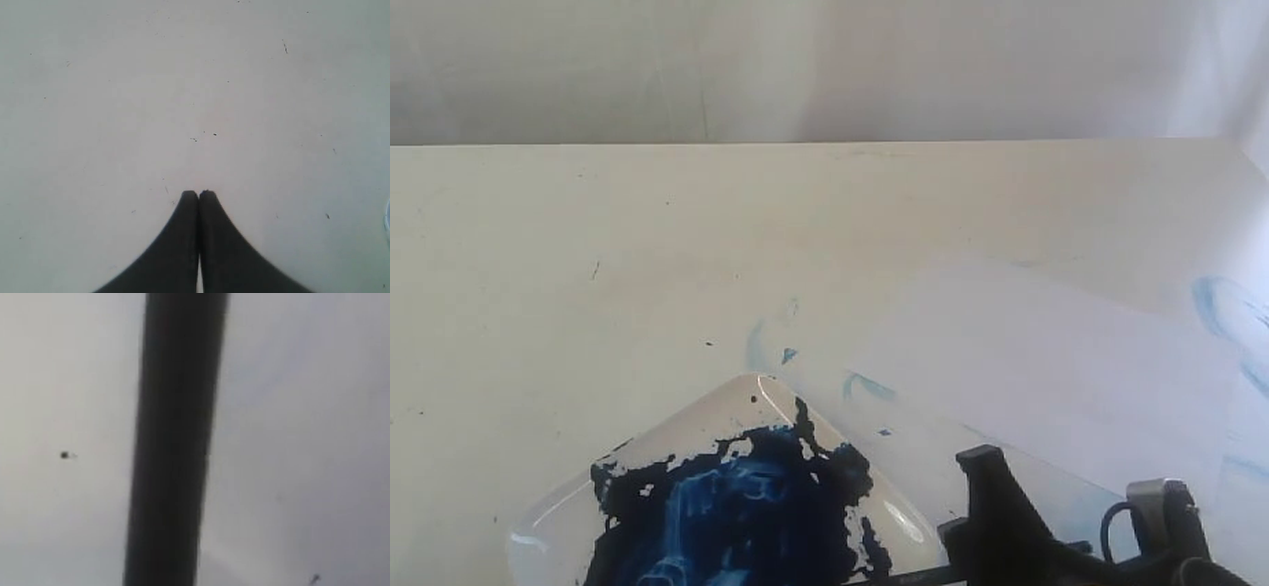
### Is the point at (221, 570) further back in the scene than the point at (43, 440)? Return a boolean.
false

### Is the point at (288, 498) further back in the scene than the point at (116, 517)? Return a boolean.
false

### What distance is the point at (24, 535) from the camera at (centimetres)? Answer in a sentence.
The range from the camera to the point at (24, 535) is 18.1 centimetres.

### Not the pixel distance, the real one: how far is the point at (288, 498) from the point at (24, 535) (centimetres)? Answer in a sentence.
The segment joining the point at (288, 498) and the point at (24, 535) has a length of 8.1 centimetres.

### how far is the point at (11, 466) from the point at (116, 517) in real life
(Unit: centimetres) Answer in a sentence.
The Euclidean distance from the point at (116, 517) to the point at (11, 466) measures 3.7 centimetres.

